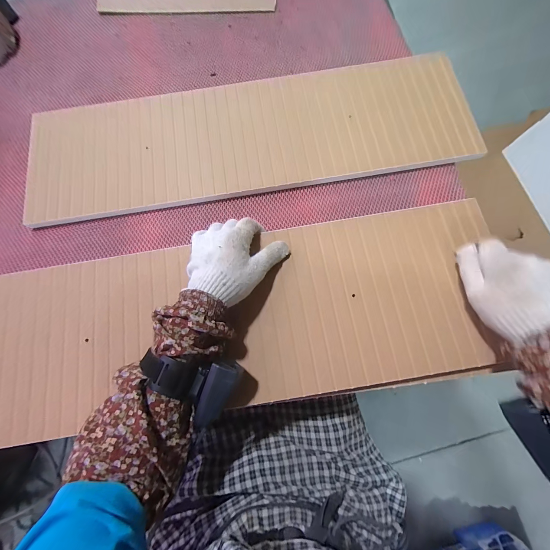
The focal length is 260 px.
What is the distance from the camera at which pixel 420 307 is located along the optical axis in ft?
1.680

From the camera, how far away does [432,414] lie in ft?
3.216

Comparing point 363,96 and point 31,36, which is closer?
point 363,96

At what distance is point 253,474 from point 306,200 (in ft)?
1.380

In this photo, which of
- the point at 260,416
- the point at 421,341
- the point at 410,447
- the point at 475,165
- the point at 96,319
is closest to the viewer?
the point at 96,319

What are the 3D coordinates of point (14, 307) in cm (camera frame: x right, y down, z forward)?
(-37.4, 4.7, 37.2)

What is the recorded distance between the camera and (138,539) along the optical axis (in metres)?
0.228

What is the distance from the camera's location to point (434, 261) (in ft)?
1.708

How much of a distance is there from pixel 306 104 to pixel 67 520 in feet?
2.021

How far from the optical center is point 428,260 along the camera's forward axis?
525 mm

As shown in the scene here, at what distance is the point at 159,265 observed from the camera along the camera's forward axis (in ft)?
1.235

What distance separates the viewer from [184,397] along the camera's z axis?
28.4 centimetres

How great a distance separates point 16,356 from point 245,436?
342mm

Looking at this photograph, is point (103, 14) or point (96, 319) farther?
point (103, 14)

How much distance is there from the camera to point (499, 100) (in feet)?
6.175

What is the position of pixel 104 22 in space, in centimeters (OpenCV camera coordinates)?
(-35.3, -52.3, 53.7)

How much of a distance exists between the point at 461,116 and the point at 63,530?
72.6 centimetres

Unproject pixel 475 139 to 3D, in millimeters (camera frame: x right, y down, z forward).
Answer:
(334, -227, 432)

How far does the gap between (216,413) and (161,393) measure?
64 millimetres

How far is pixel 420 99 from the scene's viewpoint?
45.9cm

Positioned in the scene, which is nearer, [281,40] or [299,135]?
[299,135]

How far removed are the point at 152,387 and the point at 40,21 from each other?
31.08 inches

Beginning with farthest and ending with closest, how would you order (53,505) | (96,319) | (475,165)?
(475,165) > (96,319) > (53,505)
